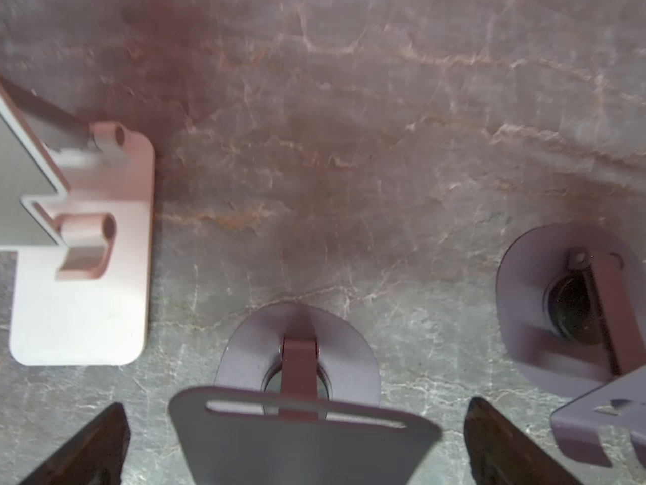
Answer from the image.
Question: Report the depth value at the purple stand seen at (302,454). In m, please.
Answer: 0.083 metres.

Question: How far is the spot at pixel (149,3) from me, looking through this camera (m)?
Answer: 0.184 metres.

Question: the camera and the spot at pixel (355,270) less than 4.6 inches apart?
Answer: Nope.

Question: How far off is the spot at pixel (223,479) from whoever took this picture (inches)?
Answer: 3.7 inches.

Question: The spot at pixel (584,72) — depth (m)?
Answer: 0.203 metres.

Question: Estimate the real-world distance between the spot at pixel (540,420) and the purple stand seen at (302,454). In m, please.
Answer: 0.158 metres.

